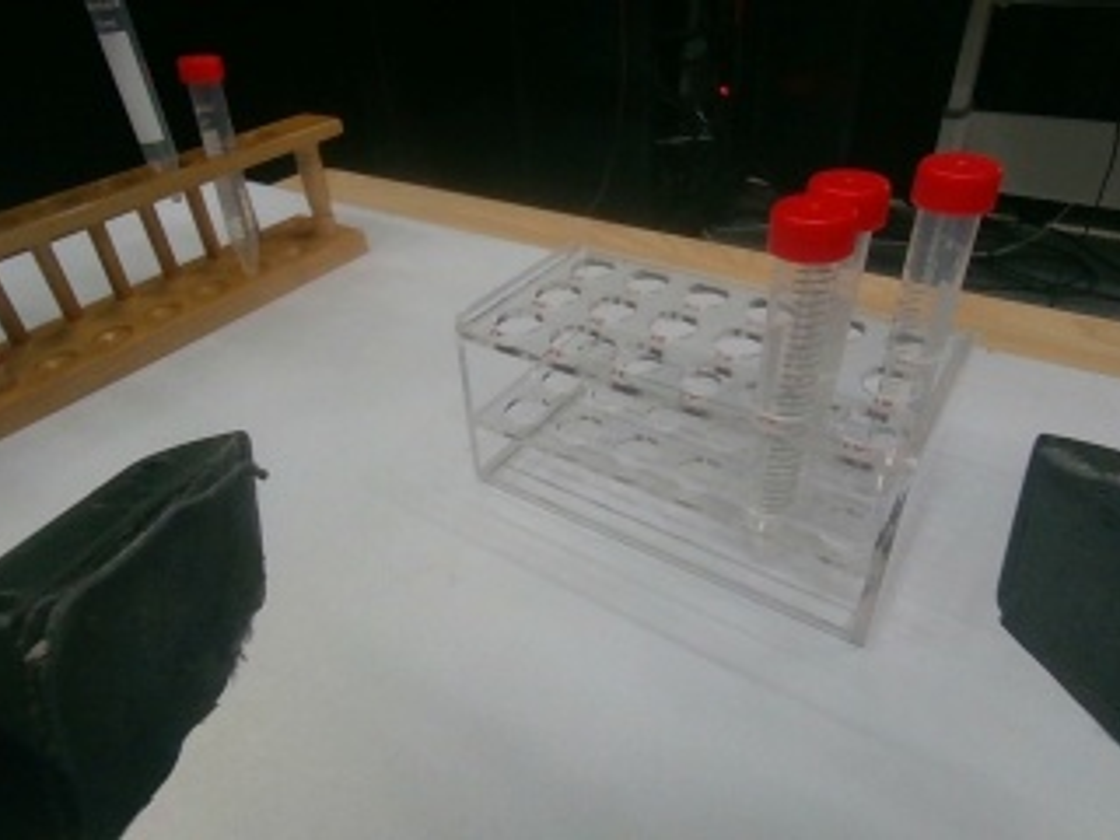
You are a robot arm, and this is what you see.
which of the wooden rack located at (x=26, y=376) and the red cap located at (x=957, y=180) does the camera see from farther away wooden rack
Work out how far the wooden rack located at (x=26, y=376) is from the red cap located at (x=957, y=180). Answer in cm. 40
